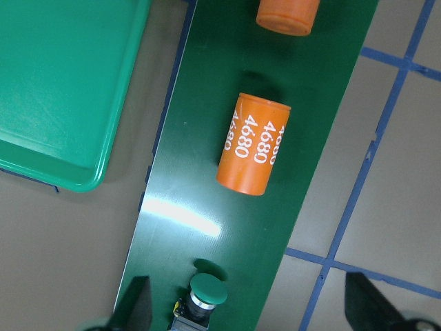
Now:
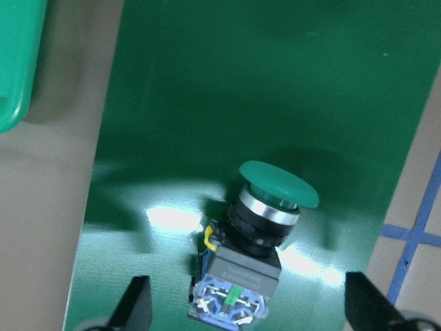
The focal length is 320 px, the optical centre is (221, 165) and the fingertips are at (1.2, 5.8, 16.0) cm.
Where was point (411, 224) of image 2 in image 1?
[325, 254]
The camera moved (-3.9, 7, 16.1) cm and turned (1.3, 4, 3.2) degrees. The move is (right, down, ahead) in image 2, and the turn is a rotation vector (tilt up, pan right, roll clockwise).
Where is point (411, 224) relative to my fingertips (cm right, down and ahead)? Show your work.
In image 1: (325, 254)
Lens distortion: small
Without the rotation = (325, 254) rotated by (-1.3, -4, -3.2) degrees = (306, 255)
Shift in x = 306 - 411 = -105 px
Pixels from centre = 306 - 221 = 85 px
Depth = (focal length * move right - pixels from centre * move ahead) / shift = (320 * (-3.9) - 85 * 16.1) / (-105) = (-1248 - 1368.5) / (-105) = -2616.5 / (-105) = 24.9 cm
Right of the camera = (x - centre x) * depth / focal length = (411 - 221) * 24.9 / 320 = 14.8 cm
Down from the camera = (y - centre y) * depth / focal length = (224 - 165) * 24.9 / 320 = 4.6 cm
Offset = (right, down, depth) - fingertips = (14.8, 4.6, 24.9) - (1.2, 5.8, 16.0) = (13.6, -1.2, 8.9) cm
Would closing now pinch that exact spot? no
